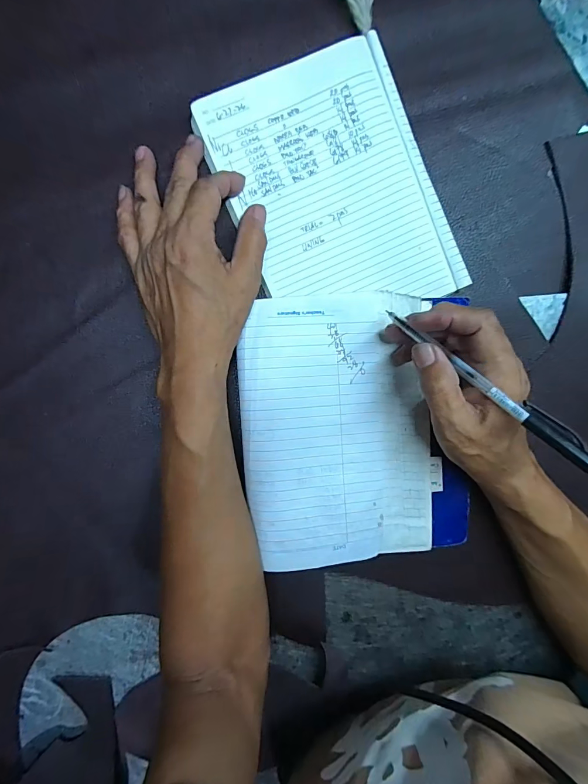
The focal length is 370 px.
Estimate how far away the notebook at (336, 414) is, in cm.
29.3
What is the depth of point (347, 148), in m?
0.277
